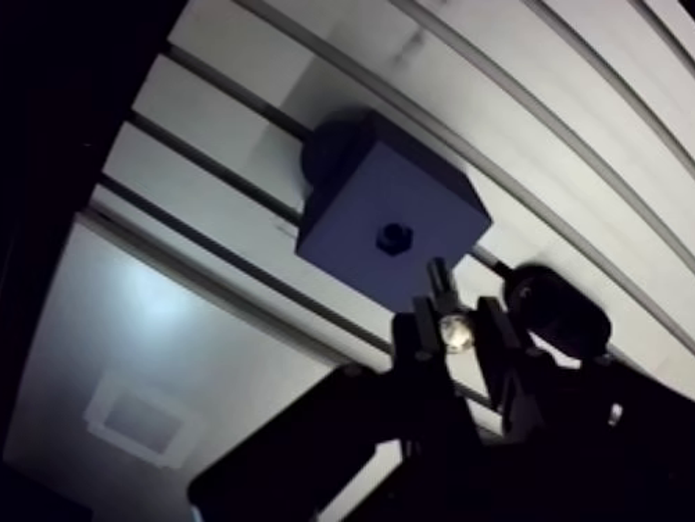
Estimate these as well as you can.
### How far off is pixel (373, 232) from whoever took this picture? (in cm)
27.1 centimetres

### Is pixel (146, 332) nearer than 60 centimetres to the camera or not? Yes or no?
Yes

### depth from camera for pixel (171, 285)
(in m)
0.354 metres

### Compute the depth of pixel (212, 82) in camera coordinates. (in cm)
30.4 centimetres

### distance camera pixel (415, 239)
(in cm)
27.3 centimetres

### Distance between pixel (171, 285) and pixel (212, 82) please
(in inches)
5.5 inches

